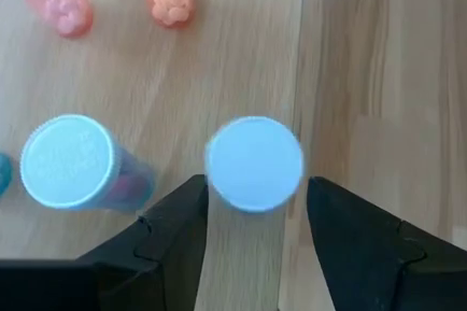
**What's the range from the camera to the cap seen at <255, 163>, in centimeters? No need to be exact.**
It's roughly 10 centimeters from the lens.

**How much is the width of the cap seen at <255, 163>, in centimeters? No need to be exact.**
Best guess: 3 centimeters.

